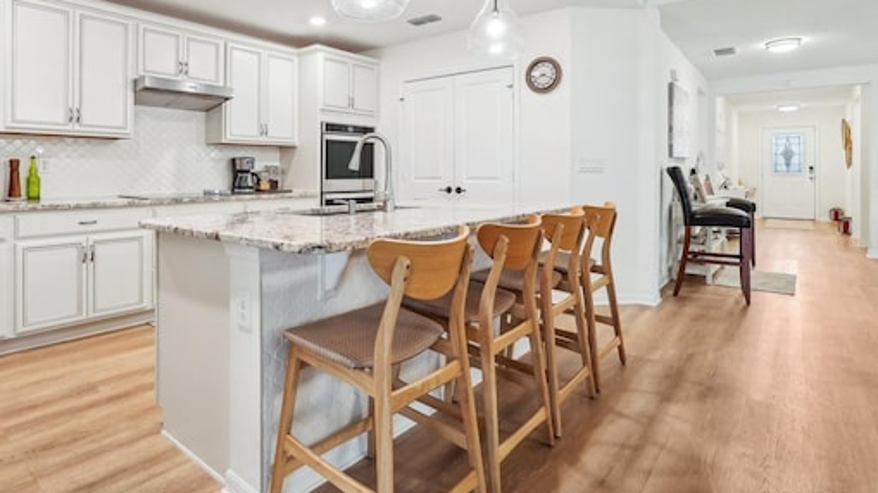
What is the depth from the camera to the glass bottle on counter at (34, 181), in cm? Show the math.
Edges: (33, 155), (33, 201)
True size parallel to the image plane ~ 31.4 cm
Size in pixels = 201 - 155 = 46 px
Focal length ~ 500 px
Depth = focal length * true size / size in pixels = 500 * 31.4 / 46 = 341.3 cm
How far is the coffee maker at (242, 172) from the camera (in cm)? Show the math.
Edges: (244, 156), (244, 193)
True size parallel to the image plane ~ 34.3 cm
Size in pixels = 193 - 156 = 37 px
Depth = focal length * true size / size in pixels = 500 * 34.3 / 37 = 463.5 cm
